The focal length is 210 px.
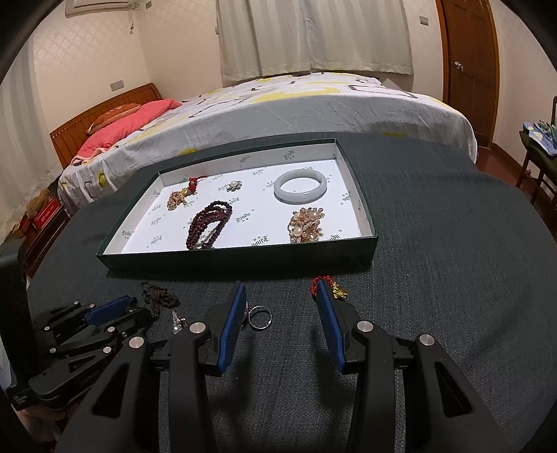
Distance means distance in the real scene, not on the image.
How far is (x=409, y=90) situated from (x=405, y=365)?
7.051ft

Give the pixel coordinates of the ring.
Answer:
[259, 316]

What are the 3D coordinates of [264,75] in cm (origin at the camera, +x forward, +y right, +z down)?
(145.4, -15.0, -134.7)

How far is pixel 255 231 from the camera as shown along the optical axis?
0.231 m

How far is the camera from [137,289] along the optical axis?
0.653ft

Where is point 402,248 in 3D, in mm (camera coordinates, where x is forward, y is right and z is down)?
(182, 116, 14)

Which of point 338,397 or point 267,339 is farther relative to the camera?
point 267,339

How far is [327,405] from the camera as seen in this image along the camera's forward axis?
105 mm

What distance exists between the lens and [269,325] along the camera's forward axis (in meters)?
0.155

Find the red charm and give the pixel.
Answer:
(316, 284)

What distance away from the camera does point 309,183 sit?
0.281 meters

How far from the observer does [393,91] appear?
51.6cm

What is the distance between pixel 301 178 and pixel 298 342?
0.714ft

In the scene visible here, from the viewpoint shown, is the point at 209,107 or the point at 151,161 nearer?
the point at 151,161

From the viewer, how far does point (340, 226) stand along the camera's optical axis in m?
0.215

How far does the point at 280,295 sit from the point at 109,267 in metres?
0.238

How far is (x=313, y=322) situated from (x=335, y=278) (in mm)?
43

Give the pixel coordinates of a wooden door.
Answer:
(467, 52)

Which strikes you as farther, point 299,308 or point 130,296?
point 130,296

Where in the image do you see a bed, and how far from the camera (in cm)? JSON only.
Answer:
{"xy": [278, 101], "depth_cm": 46.3}

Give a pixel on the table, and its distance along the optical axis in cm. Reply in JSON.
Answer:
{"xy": [452, 244], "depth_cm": 17.0}

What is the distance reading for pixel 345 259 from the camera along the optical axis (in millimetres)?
173
